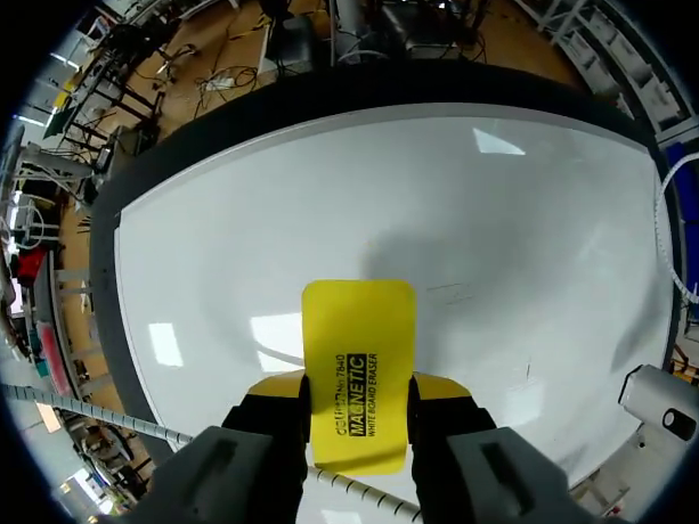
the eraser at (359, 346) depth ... 91 mm
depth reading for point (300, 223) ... 176 mm
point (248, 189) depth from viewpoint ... 182 mm
